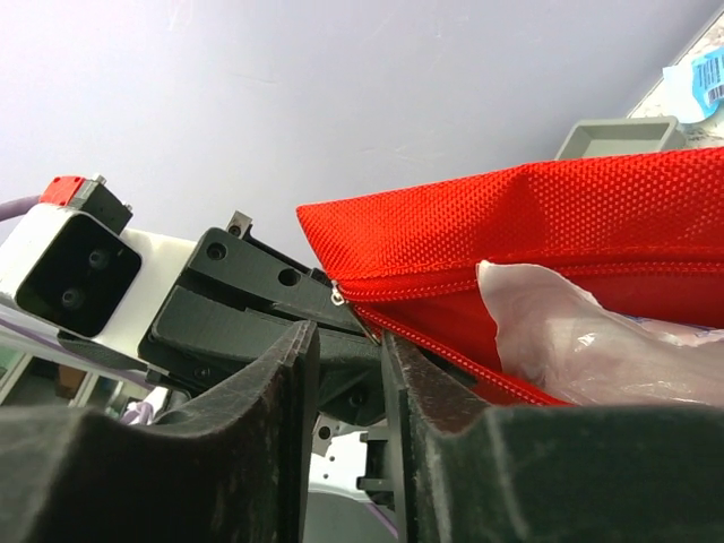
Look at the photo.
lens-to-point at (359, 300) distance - 13.8 centimetres
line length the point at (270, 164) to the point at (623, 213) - 51.2 centimetres
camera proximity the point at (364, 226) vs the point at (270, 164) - the point at (364, 226)
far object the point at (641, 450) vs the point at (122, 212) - the point at (122, 212)
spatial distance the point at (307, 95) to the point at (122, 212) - 39.0 centimetres
